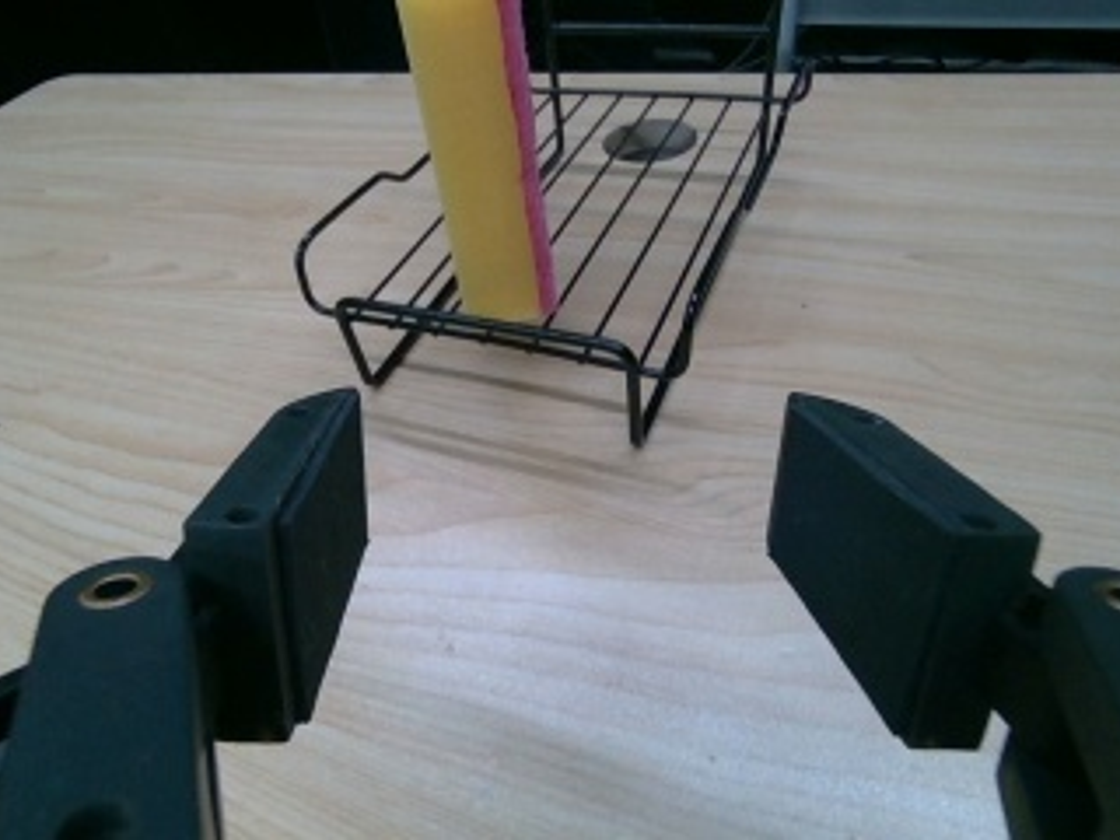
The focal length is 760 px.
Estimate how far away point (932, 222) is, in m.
0.315
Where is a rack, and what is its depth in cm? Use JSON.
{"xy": [649, 190], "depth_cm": 36.8}
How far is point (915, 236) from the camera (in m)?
0.310
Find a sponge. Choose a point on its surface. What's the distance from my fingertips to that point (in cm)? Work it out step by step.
Where the fingertips would meet: at (566, 464), depth: about 11.2 cm
Sponge: at (488, 246), depth: about 23.3 cm
Forward = object depth - fingertip depth = 23.3 - 11.2 = 12.1 cm
Right of the fingertips: about -1.4 cm
Down from the fingertips: about -5.9 cm
Straight-line distance = sqrt(forward^2 + right^2 + down^2) = sqrt(12.1^2 + (-1.4)^2 + (-5.9)^2) = 13.5 cm
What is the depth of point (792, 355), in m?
0.273
